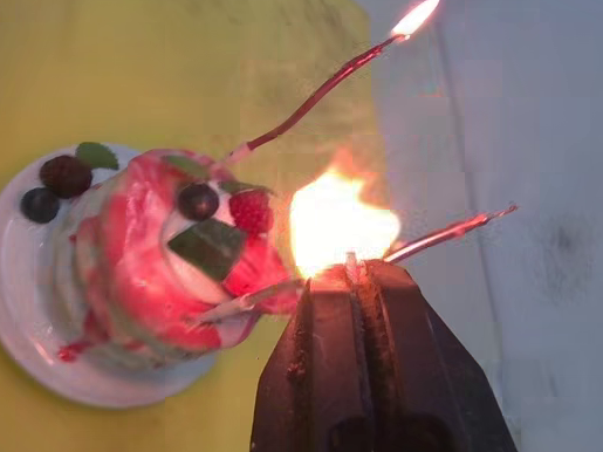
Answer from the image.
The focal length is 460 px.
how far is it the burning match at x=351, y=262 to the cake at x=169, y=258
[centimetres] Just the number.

9

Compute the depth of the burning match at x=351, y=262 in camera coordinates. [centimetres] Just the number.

9

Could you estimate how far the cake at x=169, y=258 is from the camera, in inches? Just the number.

6

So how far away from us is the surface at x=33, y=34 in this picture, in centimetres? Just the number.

22

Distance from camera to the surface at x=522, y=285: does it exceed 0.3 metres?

Yes.

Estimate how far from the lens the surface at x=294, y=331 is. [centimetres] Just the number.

7

